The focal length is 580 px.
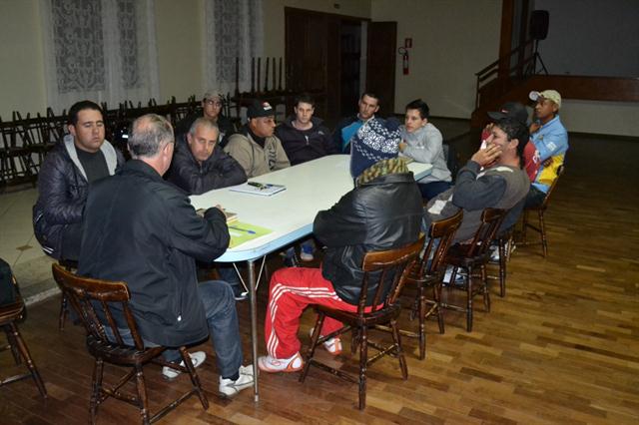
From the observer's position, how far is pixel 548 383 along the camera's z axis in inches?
111

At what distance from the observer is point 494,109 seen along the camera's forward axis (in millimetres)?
11977

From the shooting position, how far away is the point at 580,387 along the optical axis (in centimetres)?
280

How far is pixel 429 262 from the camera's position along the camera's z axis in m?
3.25

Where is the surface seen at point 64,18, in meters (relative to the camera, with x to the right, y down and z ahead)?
(-3.00, -2.29, 6.85)

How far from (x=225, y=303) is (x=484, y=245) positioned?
5.38 feet

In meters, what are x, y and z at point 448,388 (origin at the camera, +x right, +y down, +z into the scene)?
(0.62, 0.84, 2.78)

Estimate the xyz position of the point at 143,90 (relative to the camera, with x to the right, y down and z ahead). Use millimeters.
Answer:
(-2417, -1677, 7980)

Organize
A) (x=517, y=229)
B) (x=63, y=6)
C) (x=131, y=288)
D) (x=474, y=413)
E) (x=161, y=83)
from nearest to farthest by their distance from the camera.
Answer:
(x=131, y=288) → (x=474, y=413) → (x=517, y=229) → (x=63, y=6) → (x=161, y=83)

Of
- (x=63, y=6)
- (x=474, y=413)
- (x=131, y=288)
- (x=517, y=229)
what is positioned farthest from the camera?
(x=63, y=6)

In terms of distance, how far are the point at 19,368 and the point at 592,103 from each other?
11575 millimetres

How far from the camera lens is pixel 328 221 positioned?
249cm

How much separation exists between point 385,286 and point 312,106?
2.54 metres

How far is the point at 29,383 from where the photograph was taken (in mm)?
2789

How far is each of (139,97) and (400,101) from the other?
307 inches

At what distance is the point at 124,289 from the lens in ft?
6.77

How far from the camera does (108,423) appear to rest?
249cm

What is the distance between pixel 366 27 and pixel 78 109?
1166cm

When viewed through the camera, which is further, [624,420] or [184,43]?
[184,43]

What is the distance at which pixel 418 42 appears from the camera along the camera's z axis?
13.6 metres

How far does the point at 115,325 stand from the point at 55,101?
5518mm

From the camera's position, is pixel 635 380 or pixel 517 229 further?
pixel 517 229

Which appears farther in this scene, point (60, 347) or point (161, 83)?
point (161, 83)
